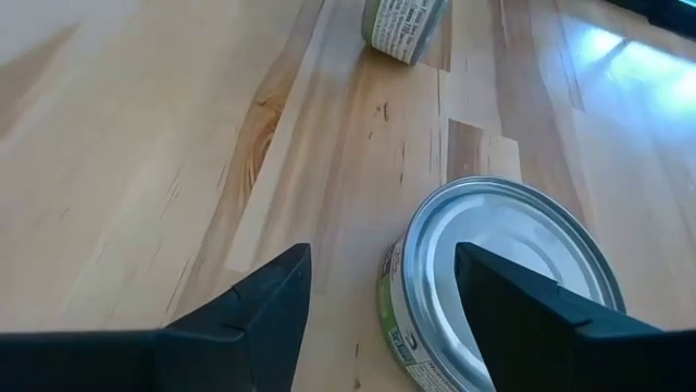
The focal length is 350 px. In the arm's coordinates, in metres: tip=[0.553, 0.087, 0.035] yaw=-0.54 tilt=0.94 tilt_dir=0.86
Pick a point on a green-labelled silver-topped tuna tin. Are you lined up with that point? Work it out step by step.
Green-labelled silver-topped tuna tin: at (486, 211)
Where the gripper would land if lowered straight down: (360, 291)
Error right in the image ≈ 0.041 m
Error up in the image ≈ 0.025 m
Image right, in the arm's axes = (cos(yaw), sin(yaw)) = (cos(-0.54), sin(-0.54)) = (0.858, -0.514)
Image up, in the arm's axes = (-sin(yaw), cos(yaw)) = (0.514, 0.858)
Move = error right × image right + error up × image up = 0.041 × (0.858, -0.514) + 0.025 × (0.514, 0.858) = (0.048, 0.000) m
Target = tip + move = (0.553, 0.087) + (0.048, 0.000) = (0.601, 0.087) m
Distance to move = √(0.048² + 0.000²) = 0.048 m
Lined up (within 0.02 m)? 0.048 ≥ 0.02, so no
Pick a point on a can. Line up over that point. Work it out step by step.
Can: at (399, 21)
Where the gripper would land if lowered straight down: (360, 291)
Error right in the image ≈ 0.013 m
Error up in the image ≈ 0.132 m
Image right, in the arm's axes = (cos(yaw), sin(yaw)) = (cos(-0.54), sin(-0.54)) = (0.858, -0.514)
Image up, in the arm's axes = (-sin(yaw), cos(yaw)) = (0.514, 0.858)
Move = error right × image right + error up × image up = 0.013 × (0.858, -0.514) + 0.132 × (0.514, 0.858) = (0.079, 0.107) m
Target = tip + move = (0.553, 0.087) + (0.079, 0.107) = (0.632, 0.194) m
Distance to move = √(0.079² + 0.107²) = 0.133 m
Already lined up (within 0.02 m)? 0.133 ≥ 0.02, so no
